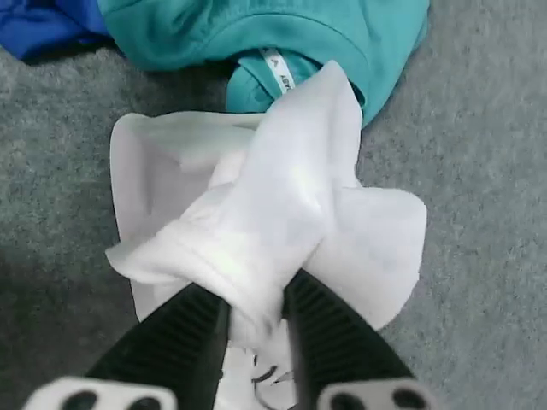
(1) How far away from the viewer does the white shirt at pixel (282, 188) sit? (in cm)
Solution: About 13.2 cm.
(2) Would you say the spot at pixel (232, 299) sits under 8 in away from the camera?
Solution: Yes.
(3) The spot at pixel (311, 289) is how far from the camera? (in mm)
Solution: About 116 mm.
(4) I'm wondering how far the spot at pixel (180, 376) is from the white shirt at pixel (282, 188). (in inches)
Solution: About 2.7 in.
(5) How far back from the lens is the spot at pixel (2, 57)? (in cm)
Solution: About 22.1 cm.
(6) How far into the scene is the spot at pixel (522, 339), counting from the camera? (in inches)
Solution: About 13.3 in.
